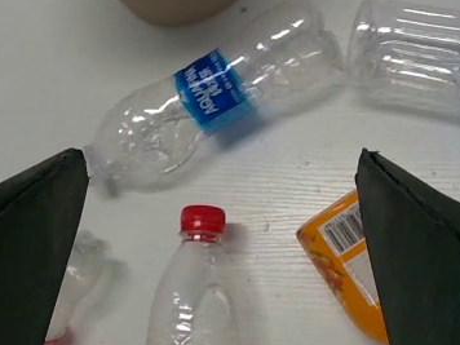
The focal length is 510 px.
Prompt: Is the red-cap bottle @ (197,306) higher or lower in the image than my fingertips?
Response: Lower

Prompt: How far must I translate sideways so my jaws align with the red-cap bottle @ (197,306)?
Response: Left by 0.023 meters

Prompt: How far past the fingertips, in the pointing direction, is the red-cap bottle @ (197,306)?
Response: 0.024 meters

